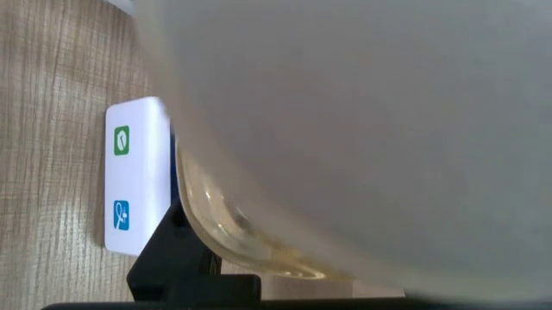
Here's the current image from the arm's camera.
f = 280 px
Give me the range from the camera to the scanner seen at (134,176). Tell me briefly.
16.6 cm, roughly.
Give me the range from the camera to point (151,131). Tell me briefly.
16.4 cm, roughly.
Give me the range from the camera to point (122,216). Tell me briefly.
17.0 cm, roughly.
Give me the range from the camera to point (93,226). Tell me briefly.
18.0 cm, roughly.
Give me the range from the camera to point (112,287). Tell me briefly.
18.7 cm, roughly.
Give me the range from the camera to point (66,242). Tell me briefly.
16.9 cm, roughly.
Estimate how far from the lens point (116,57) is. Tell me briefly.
About 20.1 cm.
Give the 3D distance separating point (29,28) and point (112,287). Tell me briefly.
Around 16.8 cm.
